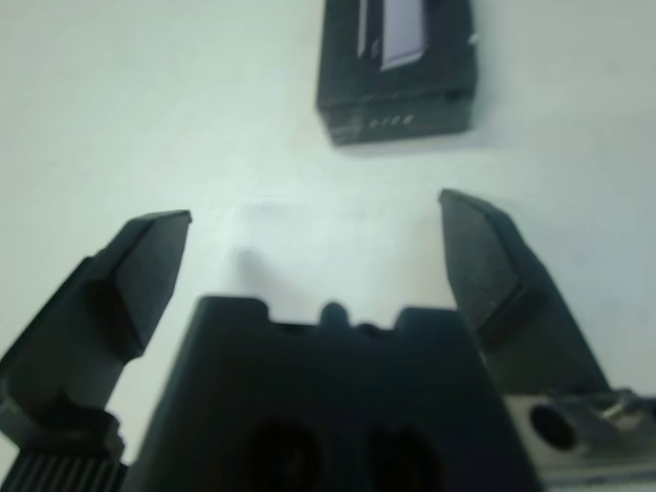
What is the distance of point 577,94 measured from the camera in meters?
0.108

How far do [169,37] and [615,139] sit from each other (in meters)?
0.214

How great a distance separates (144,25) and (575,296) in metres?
0.251

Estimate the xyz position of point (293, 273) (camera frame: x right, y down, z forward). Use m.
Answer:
(-0.008, 0.010, 0.122)

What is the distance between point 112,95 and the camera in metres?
0.170

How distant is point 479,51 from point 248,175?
0.353ft

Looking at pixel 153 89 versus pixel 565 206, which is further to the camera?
pixel 153 89

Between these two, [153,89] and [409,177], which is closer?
[409,177]

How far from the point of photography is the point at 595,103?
106 millimetres

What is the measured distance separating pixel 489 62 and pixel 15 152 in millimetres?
261

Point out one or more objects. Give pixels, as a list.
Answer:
- lid [394, 68]

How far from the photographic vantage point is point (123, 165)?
0.157 m

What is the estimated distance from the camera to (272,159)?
5.34 inches

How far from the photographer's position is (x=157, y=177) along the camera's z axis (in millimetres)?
149

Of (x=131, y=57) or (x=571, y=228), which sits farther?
(x=131, y=57)

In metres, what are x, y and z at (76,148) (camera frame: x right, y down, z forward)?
(-0.133, -0.056, 0.168)

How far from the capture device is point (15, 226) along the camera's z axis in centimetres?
16.6

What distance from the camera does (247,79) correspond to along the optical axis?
14.9cm
